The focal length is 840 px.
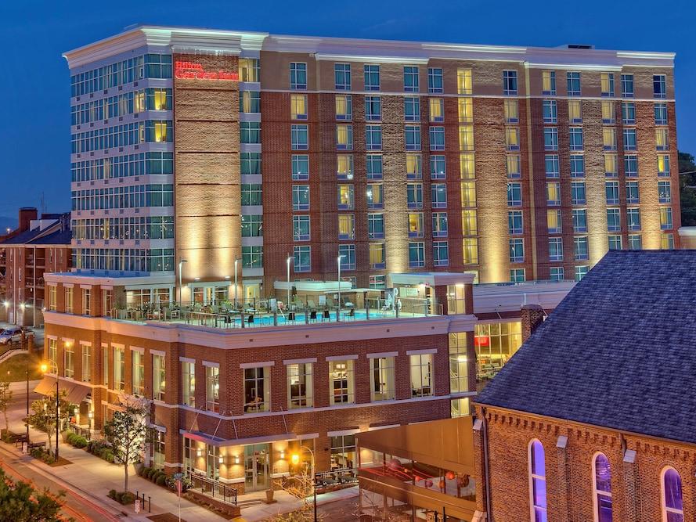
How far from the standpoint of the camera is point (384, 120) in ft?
250

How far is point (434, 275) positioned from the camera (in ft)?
195

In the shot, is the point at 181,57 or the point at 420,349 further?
the point at 181,57

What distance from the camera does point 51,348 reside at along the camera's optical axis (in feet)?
219

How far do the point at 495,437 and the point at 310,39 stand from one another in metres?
49.4

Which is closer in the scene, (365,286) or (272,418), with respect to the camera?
(272,418)

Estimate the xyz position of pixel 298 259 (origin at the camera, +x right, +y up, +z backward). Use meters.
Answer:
(-4.28, 0.14, -73.06)

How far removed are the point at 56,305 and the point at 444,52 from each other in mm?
41234

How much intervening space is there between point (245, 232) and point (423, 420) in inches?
1041

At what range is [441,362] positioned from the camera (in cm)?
5263

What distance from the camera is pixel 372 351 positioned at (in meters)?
50.5

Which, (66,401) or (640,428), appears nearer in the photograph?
(640,428)

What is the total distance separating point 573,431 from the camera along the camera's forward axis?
2930 cm

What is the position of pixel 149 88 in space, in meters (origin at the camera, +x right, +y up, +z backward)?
(-16.02, 13.94, -67.74)

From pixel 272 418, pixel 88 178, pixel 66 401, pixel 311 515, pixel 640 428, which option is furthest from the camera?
pixel 88 178

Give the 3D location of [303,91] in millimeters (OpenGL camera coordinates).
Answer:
(-3896, 14832, -73436)

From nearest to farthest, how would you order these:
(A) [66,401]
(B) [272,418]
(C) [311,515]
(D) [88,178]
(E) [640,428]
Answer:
1. (E) [640,428]
2. (C) [311,515]
3. (B) [272,418]
4. (A) [66,401]
5. (D) [88,178]

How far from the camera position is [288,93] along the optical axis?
239 ft

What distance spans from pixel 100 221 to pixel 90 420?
1977 centimetres

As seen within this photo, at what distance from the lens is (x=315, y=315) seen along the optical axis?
5103 cm

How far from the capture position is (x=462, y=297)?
59.3 metres

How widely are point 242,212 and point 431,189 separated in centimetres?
1843

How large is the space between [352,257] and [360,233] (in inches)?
89.6
